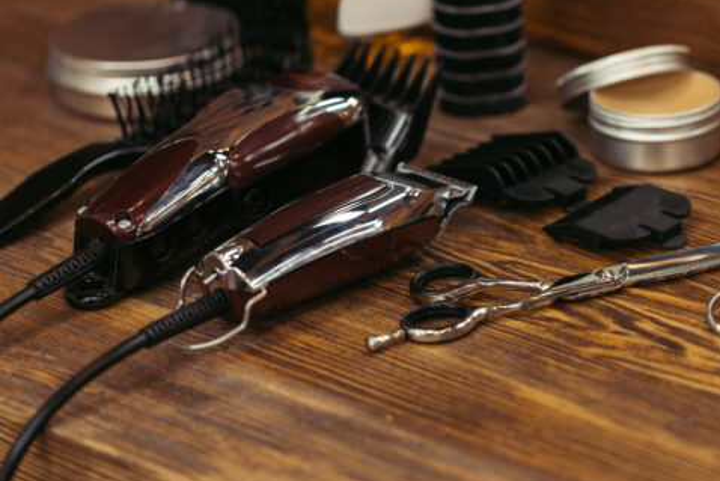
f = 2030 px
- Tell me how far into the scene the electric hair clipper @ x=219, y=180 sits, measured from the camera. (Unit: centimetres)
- 80.1cm
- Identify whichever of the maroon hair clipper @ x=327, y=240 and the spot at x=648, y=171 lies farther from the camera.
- The spot at x=648, y=171
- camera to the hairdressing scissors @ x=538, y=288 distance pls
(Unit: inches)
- 31.2in
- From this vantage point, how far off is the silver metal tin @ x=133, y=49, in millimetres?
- 963mm
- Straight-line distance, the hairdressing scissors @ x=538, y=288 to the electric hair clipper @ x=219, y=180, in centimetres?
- 13.3cm
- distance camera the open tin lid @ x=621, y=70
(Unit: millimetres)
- 889mm
